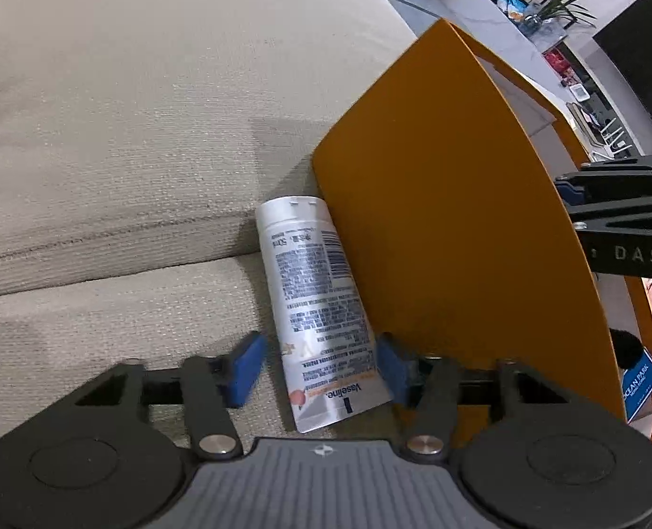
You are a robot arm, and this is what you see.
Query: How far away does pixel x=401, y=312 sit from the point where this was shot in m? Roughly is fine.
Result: Approximately 0.17 meters
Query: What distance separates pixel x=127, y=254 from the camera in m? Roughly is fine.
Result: Approximately 0.15 meters
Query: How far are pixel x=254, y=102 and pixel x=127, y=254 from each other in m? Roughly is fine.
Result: Approximately 0.13 meters
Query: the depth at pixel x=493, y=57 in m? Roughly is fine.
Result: Approximately 0.16 meters
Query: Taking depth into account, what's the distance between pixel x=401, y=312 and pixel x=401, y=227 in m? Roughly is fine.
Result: Approximately 0.04 meters
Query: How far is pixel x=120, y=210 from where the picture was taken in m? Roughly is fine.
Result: Approximately 0.15 meters
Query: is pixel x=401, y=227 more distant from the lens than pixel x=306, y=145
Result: No
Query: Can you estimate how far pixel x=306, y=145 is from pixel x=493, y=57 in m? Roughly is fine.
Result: Approximately 0.13 meters
